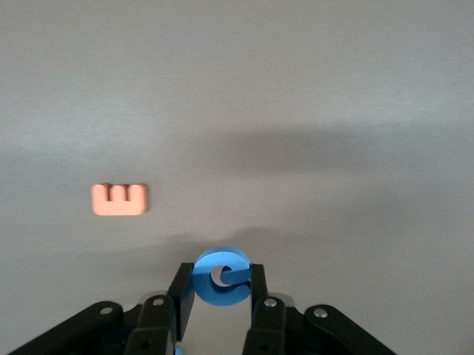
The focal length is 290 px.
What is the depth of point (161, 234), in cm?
19.6
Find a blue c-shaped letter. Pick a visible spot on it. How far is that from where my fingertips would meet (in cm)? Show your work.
Where the fingertips would meet: at (221, 289), depth ≈ 16.4 cm
Blue c-shaped letter: at (231, 258), depth ≈ 14.7 cm
Forward = object depth - fingertip depth = 14.7 - 16.4 = -1.7 cm
Right of the fingertips ≈ 0.6 cm
Down from the fingertips ≈ -2.2 cm
Distance = sqrt(forward^2 + right^2 + down^2) = sqrt((-1.7)^2 + 0.6^2 + (-2.2)^2) = 2.8 cm
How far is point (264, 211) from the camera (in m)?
0.20
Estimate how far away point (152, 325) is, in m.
0.10
